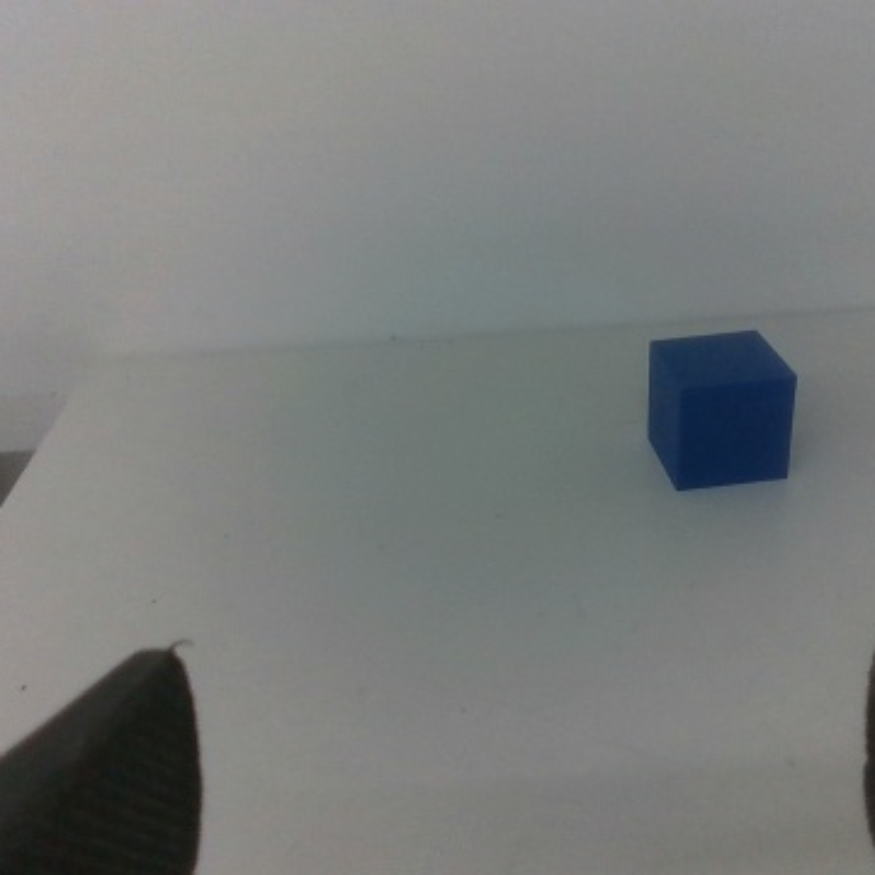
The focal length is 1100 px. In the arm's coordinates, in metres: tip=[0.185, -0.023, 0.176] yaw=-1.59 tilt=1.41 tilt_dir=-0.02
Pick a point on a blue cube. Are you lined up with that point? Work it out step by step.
Blue cube: at (720, 377)
Where the gripper would land if it went straight down: below the image
Offset right in the image ≈ 0.090 m
Offset up in the image ≈ 0.318 m
Image right, in the arm's axes = (cos(yaw), sin(yaw)) = (cos(-1.59), sin(-1.59)) = (-0.019, -1.000)
Image up, in the arm's axes = (-sin(yaw), cos(yaw)) = (1.000, -0.019)
Move = offset right · image right + offset up · image up = 0.090 · (-0.019, -1.000) + 0.318 · (1.000, -0.019) = (0.316, -0.096) m
New position = tip + move = (0.185, -0.023) + (0.316, -0.096) = (0.501, -0.119) m
Length of the move = √(0.316² + (-0.096)²) = 0.330 m
Lined up (within 0.02 m)? 0.330 ≥ 0.02, so no
